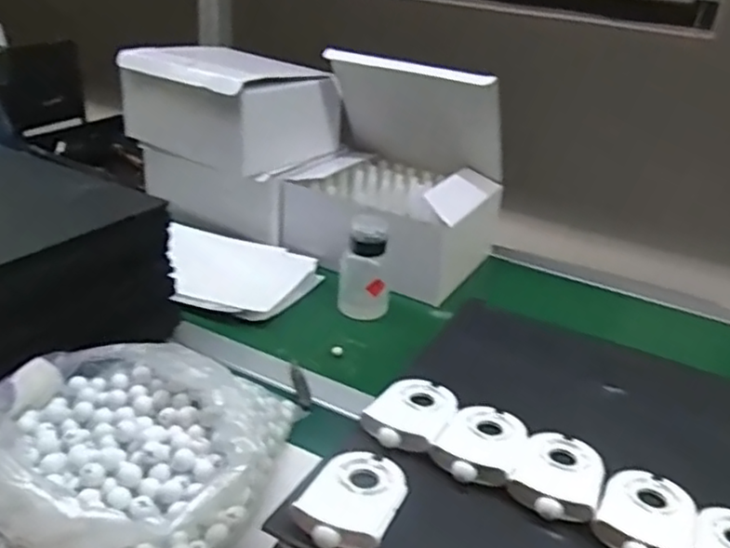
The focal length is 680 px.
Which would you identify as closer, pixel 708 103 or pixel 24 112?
pixel 24 112

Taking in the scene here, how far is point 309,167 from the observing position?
97.6 centimetres

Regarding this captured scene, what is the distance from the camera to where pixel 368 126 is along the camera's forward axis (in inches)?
39.69

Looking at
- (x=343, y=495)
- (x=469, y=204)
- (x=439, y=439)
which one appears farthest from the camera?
(x=469, y=204)

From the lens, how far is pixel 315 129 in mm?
983

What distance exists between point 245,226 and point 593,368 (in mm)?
532

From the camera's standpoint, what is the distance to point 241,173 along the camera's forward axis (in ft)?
2.95

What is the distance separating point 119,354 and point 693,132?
5.192 ft

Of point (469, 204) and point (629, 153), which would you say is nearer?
point (469, 204)

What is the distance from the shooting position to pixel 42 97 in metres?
1.27

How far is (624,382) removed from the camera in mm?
588

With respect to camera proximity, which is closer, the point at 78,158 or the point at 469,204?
the point at 469,204

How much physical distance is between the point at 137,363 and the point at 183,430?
9.8cm

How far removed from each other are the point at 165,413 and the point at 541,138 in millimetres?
1643

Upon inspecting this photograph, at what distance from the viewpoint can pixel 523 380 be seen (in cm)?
59.4

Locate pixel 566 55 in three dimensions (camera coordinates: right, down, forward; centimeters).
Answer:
(54.4, -58.9, 182.4)

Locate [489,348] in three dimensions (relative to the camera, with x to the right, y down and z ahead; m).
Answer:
(0.116, 0.069, 0.634)

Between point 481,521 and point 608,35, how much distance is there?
1596 millimetres

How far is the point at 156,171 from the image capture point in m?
1.06

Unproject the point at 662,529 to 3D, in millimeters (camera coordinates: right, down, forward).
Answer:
(194, 166, 443)

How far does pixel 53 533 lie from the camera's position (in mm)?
430

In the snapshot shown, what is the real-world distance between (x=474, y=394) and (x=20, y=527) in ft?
1.11

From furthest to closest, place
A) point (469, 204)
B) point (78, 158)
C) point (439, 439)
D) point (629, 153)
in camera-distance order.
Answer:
point (629, 153) > point (78, 158) > point (469, 204) > point (439, 439)
